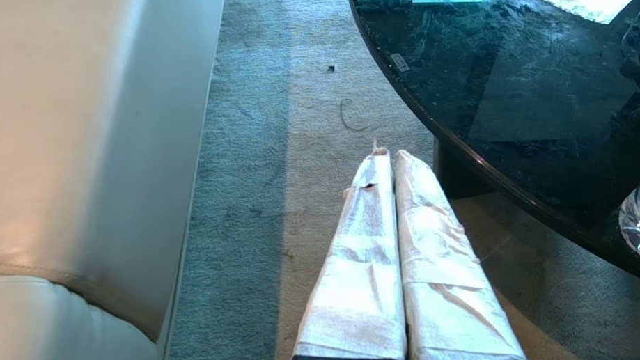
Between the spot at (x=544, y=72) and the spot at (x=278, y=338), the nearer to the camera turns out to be the spot at (x=544, y=72).
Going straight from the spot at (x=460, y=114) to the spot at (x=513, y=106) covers five centimetres.
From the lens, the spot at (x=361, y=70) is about one hundred six centimetres away.
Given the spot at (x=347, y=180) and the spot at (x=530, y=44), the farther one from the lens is the spot at (x=347, y=180).
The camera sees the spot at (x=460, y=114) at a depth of forty-one centimetres.
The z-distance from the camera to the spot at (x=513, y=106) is forty-one centimetres.
